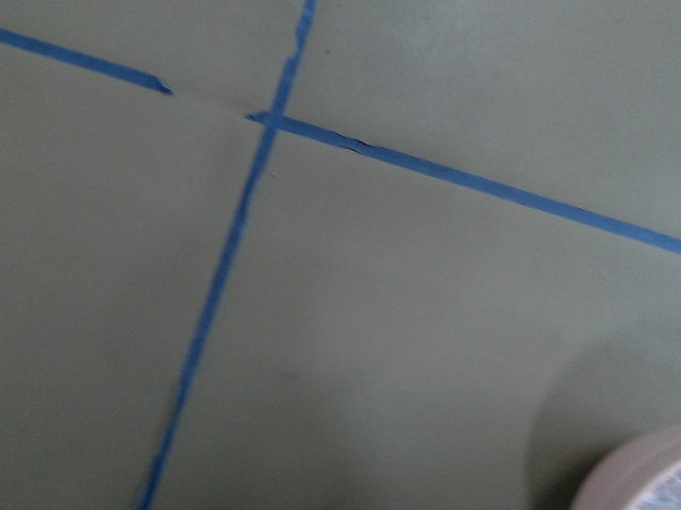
Q: Quick one: depth of pixel (127, 345)? Give it in meters. Number only.
A: 0.348
Q: Measure how far pixel (39, 170) and pixel (127, 345) are from each other. Give it in meters. Number only.
A: 0.137
Q: How far do you reckon pixel (457, 451) is from pixel (564, 358)? Give it in meters. Number only.
A: 0.102
Q: How long would a straight line from pixel (578, 303) to pixel (449, 54) be? Give it in meters. Number only.
A: 0.201
